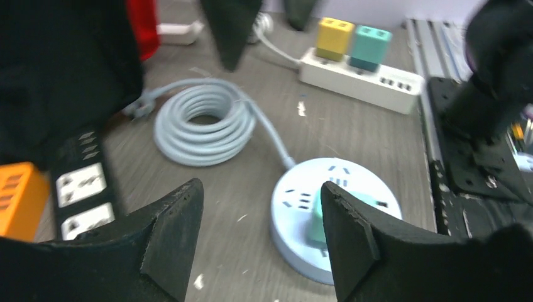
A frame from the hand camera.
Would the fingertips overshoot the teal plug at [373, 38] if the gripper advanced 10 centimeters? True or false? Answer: False
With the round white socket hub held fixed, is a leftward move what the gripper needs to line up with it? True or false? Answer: False
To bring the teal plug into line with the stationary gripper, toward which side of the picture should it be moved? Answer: left
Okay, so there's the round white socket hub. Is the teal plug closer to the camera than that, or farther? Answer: farther
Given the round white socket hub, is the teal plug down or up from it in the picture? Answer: up
